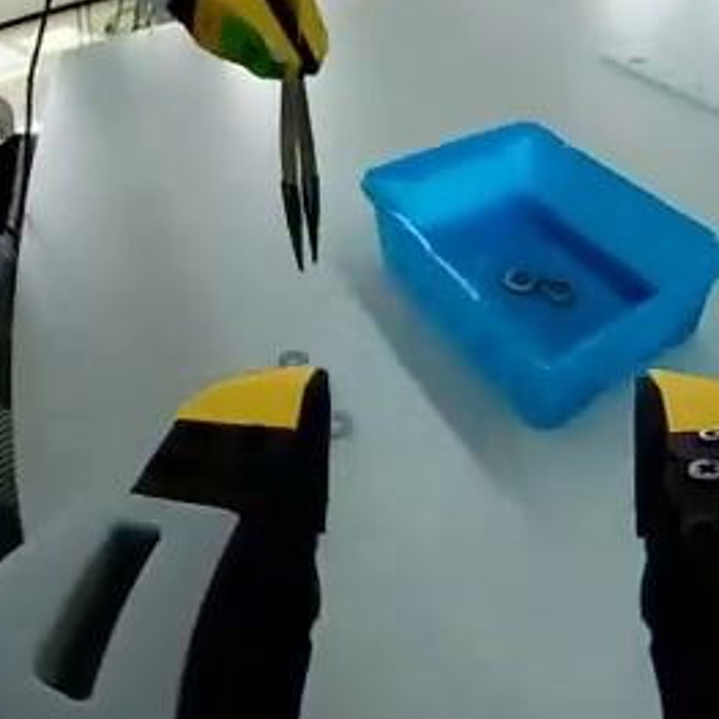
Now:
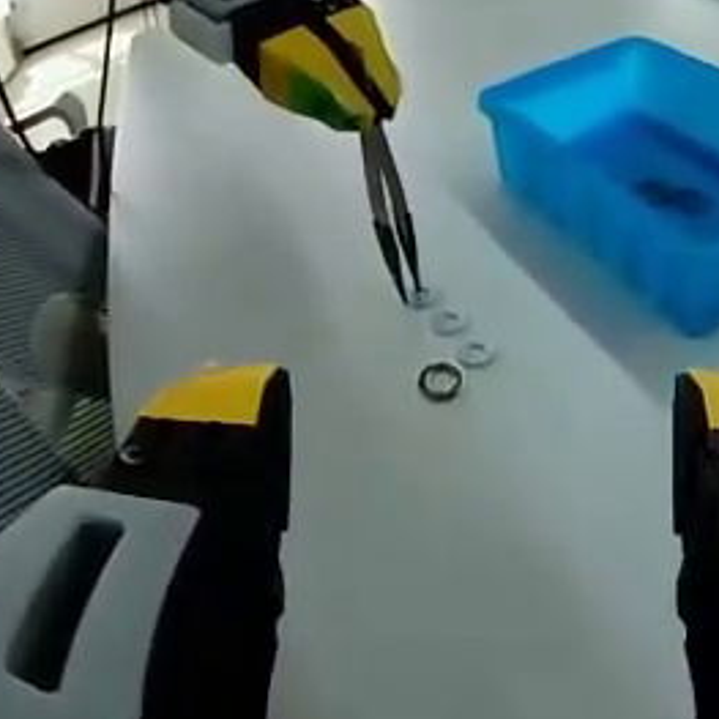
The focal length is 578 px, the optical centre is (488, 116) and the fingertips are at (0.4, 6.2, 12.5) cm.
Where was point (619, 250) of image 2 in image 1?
[477, 341]
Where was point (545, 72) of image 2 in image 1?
[432, 154]
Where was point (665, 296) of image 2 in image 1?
[516, 390]
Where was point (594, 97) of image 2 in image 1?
[483, 179]
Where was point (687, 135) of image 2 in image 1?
[569, 225]
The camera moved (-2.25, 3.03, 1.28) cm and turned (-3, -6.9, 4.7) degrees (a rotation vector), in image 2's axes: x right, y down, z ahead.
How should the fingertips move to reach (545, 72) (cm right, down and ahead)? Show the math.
In image 1: (432, 154)
Lens distortion: small
With the camera's turn undone = (432, 154) rotated by (3, 6.9, -4.7) degrees = (504, 125)
Disparity in y = 125 - 72 = 53 px
Pixels from centre = 125 - 116 = 9 px
Depth = (focal length × move down - pixels from centre × move ahead) / disparity = (578 × 3.03 - 9 × 1.28) / 53 = (1751.34 - 11.52) / 53 = 1739.82 / 53 = 32.8 cm
Right of the camera = (x - centre x) × depth / focal length = (545 - 488) × 32.8 / 578 = 3.2 cm
Down from the camera = (y - centre y) × depth / focal length = (72 - 116) × 32.8 / 578 = -2.5 cm
From the fingertips = (right, down, depth) - fingertips = (3.2, -2.5, 32.8) - (0.4, 6.2, 12.5) = (2.8, -8.7, 20.3) cm
Is that point where the fingertips would close? no
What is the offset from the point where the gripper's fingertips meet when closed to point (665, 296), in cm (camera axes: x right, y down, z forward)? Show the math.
In image 1: (516, 390)
Lens distortion: too large to triangulate
Depth by eye ≈ 21.8 cm
Right of the camera ≈ 7.2 cm
Down from the camera ≈ 7.3 cm
From the fingertips = (right, down, depth) - fingertips = (7.2, 7.3, 21.8) - (0.4, 6.2, 12.5) = (6.8, 1.1, 9.3) cm
Is that point where the fingertips would close? no
